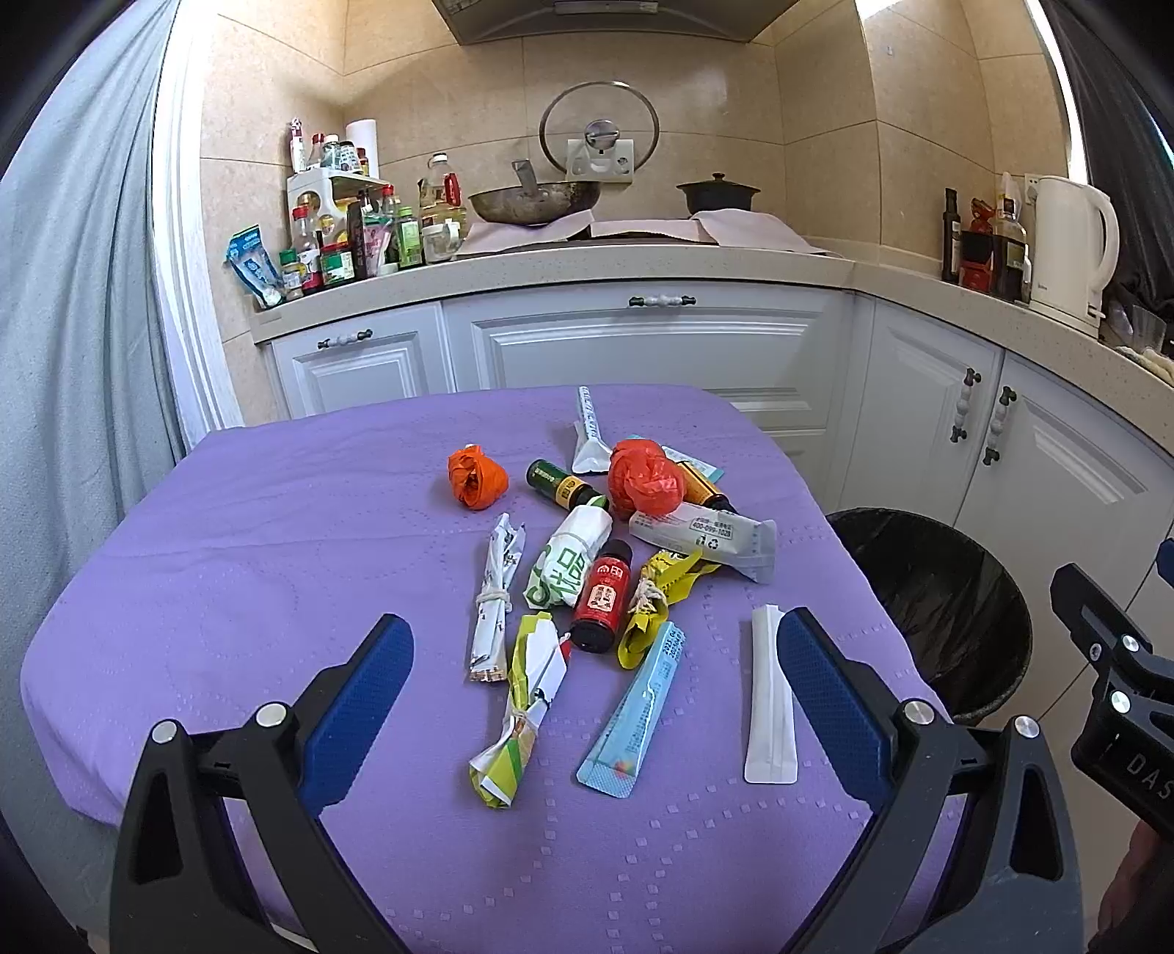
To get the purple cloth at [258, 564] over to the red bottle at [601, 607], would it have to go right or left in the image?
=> right
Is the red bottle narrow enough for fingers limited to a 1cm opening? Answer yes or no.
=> No.
